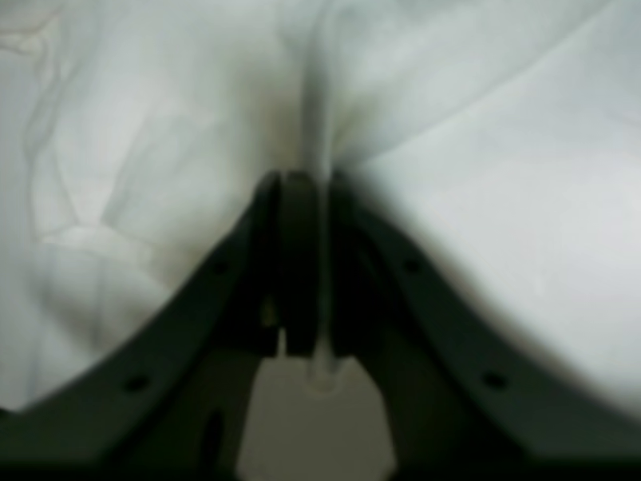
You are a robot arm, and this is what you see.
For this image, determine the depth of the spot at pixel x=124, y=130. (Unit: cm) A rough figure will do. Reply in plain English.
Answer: Maybe 18 cm.
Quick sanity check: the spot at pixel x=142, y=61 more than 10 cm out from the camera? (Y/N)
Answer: Y
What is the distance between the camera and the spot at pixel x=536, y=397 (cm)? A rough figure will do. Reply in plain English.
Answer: Roughly 6 cm from the viewpoint.
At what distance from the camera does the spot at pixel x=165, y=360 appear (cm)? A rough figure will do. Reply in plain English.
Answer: About 6 cm.
